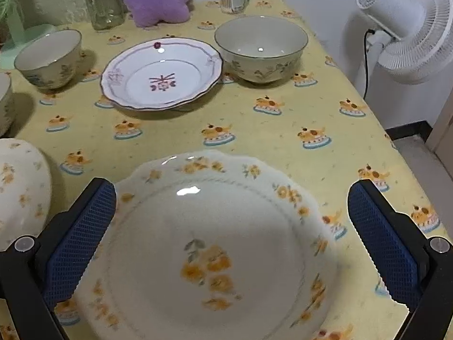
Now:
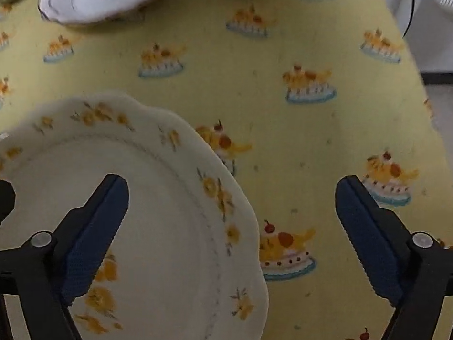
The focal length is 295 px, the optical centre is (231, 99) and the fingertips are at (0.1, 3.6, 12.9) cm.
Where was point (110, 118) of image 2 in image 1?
[206, 166]
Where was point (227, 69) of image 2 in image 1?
[263, 135]
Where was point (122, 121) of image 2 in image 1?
[216, 167]
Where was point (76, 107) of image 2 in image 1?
[178, 162]
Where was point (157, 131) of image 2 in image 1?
[242, 169]
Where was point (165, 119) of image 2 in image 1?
[247, 161]
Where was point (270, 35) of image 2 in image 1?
[283, 112]
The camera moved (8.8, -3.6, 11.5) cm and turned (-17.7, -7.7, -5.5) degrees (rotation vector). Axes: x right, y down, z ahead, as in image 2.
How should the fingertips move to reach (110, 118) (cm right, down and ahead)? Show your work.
Same point in image 1: (206, 166)
Lens distortion: small
Corrected for the turn = (206, 166) rotated by (17.7, 7.7, 5.5) degrees = (244, 73)
Parallax in x = 244 − 110 = 134 px
Pixels from centre = 244 − 231 = 13 px
Depth = (focal length × move right − pixels from centre × move ahead) ÷ parallax = (295 × 8.8 − 13 × 11.5) ÷ 134 = (2596 − 149.5) ÷ 134 = 2446.5 ÷ 134 = 18.3 cm
Right of the camera ≈ -8.0 cm
Down from the camera ≈ 1.3 cm
Offset = (right, down, depth) − fingertips = (-8.0, 1.3, 18.3) − (0.1, 3.6, 12.9) = (-8.1, -2.3, 5.4) cm
Would the fingertips close on that exact spot? no
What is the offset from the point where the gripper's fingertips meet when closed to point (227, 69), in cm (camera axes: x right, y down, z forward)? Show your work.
Same point in image 1: (263, 135)
Lens distortion: small
Corrected for the turn = (263, 135) rotated by (17.7, 7.7, 5.5) degrees = (305, 48)
Parallax in x = 305 − 227 = 78 px
Pixels from centre = 305 − 231 = 74 px
Depth = (focal length × move right − pixels from centre × move ahead) ÷ parallax = (295 × 8.8 − 74 × 11.5) ÷ 78 = (2596 − 851) ÷ 78 = 1745 ÷ 78 = 22.4 cm
Right of the camera = (x − centre x) × depth ÷ focal length = (227 − 231) × 22.4 ÷ 295 = -0.3 cm
Down from the camera = (y − centre y) × depth ÷ focal length = (69 − 99) × 22.4 ÷ 295 = -2.3 cm
Offset = (right, down, depth) − fingertips = (-0.3, -2.3, 22.4) − (0.1, 3.6, 12.9) = (-0.4, -5.9, 9.5) cm
Would the fingertips close on that exact spot? no
